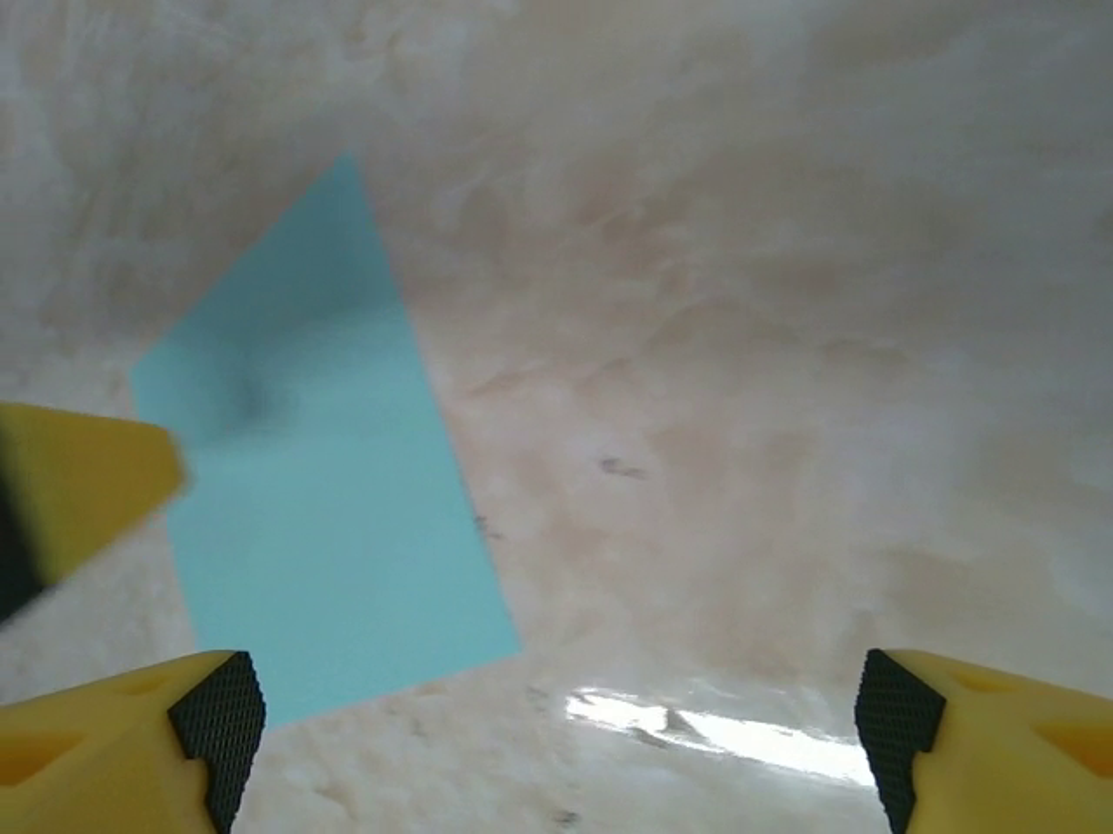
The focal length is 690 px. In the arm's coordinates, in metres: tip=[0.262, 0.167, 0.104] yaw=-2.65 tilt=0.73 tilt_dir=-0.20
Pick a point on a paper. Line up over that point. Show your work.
Paper: at (331, 551)
Where the gripper would land: (773, 561)
Gap right in the image ≈ -0.170 m
Gap up in the image ≈ -0.014 m
Image right, in the arm's axes = (cos(yaw), sin(yaw)) = (cos(-2.65), sin(-2.65)) = (-0.882, -0.472)
Image up, in the arm's axes = (-sin(yaw), cos(yaw)) = (0.472, -0.882)
Move = gap right × image right + gap up × image up = -0.170 × (-0.882, -0.472) + (-0.014) × (0.472, -0.882) = (0.143, 0.093) m
New position = tip + move = (0.262, 0.167) + (0.143, 0.093) = (0.405, 0.260) m
Distance to move = √(0.143² + 0.093²) = 0.171 m
Lined up to begin with (within 0.02 m)? 0.171 ≥ 0.02, so no
